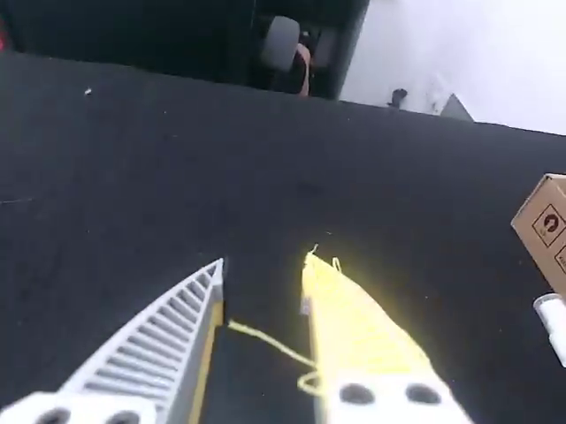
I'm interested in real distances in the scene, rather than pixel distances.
[INFO] point (186, 340) → point (332, 162) length: 274 mm
[INFO] nearer the camera, point (186, 340) or point (422, 46): point (186, 340)
[INFO] camera depth of point (332, 162): 349 mm
[INFO] sensor-to-point (378, 336) distance: 93 mm
[INFO] point (317, 109) or point (75, 135) farther away: point (317, 109)
[INFO] point (511, 213) camera range: 342 mm
